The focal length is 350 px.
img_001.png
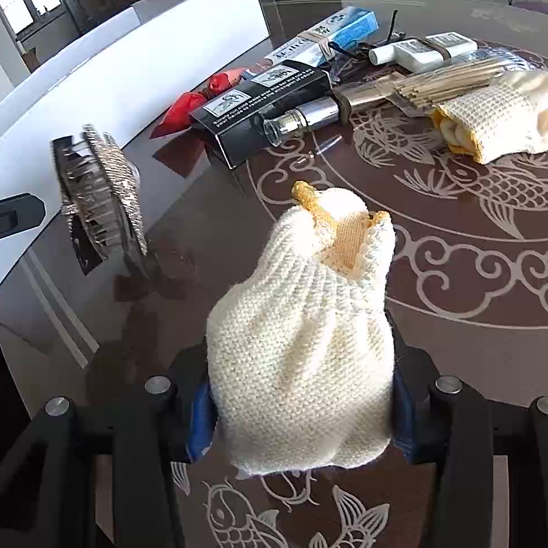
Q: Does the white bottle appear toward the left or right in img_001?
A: right
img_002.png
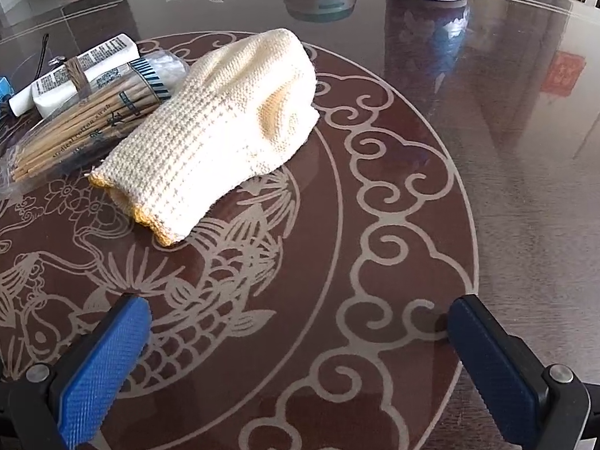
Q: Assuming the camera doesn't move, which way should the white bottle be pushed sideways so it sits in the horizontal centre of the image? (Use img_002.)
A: right
